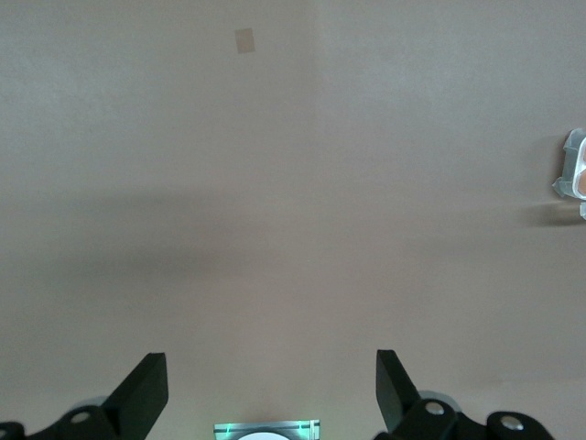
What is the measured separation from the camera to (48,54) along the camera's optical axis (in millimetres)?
472

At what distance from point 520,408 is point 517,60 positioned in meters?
0.612

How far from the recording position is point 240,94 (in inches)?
19.53

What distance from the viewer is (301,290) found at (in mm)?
581

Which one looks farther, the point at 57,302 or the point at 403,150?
the point at 57,302

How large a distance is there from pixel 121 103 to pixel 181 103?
0.275 feet

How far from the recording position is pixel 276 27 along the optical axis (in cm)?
47.5

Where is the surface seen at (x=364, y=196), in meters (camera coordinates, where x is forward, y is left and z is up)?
(0.543, -0.105, 0.042)

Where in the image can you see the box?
(575,174)

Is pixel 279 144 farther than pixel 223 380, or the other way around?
pixel 223 380

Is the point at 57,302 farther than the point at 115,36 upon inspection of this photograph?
Yes

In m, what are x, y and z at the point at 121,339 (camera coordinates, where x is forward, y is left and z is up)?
(0.592, 0.293, -0.194)

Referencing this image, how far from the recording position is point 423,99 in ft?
1.666

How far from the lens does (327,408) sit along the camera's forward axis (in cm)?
64.7

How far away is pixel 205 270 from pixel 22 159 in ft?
1.008

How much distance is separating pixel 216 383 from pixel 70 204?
37.9 cm

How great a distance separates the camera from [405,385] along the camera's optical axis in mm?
118

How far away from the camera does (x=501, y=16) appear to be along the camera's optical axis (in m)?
0.482
